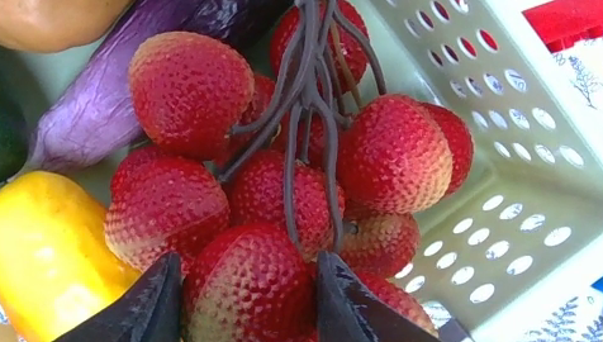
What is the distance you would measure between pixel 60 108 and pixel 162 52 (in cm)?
7.2

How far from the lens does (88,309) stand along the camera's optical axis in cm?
18.2

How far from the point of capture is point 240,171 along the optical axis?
0.16 meters

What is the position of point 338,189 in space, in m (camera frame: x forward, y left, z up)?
(0.167, -0.011, -0.006)

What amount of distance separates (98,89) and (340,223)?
0.10 m

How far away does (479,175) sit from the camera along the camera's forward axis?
241 millimetres

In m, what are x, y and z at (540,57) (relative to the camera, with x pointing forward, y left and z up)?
(0.159, -0.065, 0.031)

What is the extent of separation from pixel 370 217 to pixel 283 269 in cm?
5.5

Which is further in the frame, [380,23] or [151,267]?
[380,23]

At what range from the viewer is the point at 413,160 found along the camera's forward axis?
0.544 ft

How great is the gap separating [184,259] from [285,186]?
34 mm

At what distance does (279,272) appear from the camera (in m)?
0.13

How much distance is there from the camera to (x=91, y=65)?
199 mm

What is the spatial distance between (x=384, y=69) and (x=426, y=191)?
0.08 m

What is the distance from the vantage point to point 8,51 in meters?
0.22

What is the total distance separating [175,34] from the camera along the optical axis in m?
0.16

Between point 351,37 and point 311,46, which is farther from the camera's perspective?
point 351,37

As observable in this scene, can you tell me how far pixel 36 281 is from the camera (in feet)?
0.59

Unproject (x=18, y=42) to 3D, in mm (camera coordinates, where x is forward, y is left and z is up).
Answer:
(181, 97, 44)

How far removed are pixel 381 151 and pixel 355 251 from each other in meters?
0.03

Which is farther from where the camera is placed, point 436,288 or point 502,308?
point 436,288

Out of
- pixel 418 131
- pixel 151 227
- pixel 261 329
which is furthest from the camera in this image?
pixel 418 131

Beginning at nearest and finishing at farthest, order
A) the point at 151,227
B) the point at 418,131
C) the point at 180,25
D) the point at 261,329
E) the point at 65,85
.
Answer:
the point at 261,329 < the point at 151,227 < the point at 418,131 < the point at 180,25 < the point at 65,85
